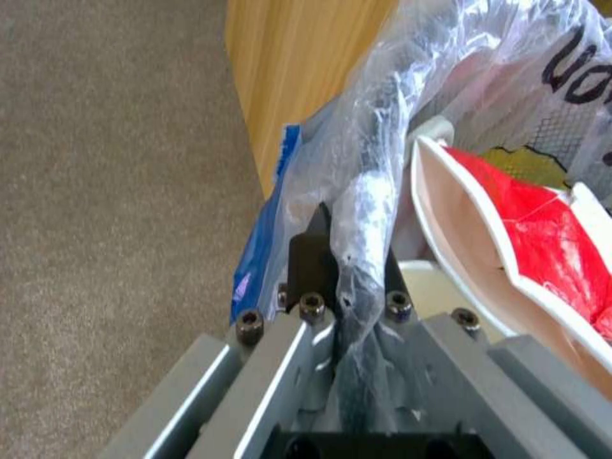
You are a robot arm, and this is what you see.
- which is deeper point 324,257 or point 132,131
- point 132,131
- Can you measure point 356,374 to point 389,99? Use centimetres.
- 7.8 centimetres
- Give me the range from the camera to point 166,100. Use centimetres.
- 56.3 centimetres
- If I'm looking through this camera, how far away is point 565,406? Use centimetres.
- 6.6 centimetres
